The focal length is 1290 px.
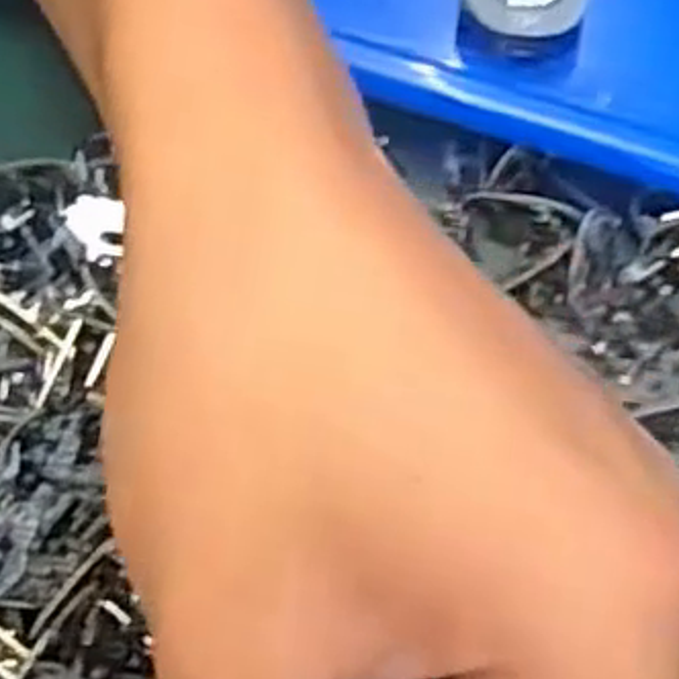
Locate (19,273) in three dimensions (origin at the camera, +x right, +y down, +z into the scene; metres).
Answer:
(-0.070, -0.015, 0.283)

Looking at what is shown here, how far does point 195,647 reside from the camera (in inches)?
6.38

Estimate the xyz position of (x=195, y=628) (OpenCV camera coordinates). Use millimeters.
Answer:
(-18, 35, 162)

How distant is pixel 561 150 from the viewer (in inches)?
10.64

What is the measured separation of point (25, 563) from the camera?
0.25 meters

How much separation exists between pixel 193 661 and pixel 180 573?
0.01m

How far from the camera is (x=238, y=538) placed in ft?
0.52

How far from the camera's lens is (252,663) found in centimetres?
16.0

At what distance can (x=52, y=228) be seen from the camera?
0.28m

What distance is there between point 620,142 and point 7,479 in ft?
0.46

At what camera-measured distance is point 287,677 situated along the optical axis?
0.16 meters

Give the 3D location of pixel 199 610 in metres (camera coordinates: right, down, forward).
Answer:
(-0.017, 0.033, 0.161)

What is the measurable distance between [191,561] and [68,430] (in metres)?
0.10

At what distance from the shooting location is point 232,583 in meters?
0.16

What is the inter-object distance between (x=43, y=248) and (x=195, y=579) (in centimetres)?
14.1

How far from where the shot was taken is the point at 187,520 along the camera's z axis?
0.16 m
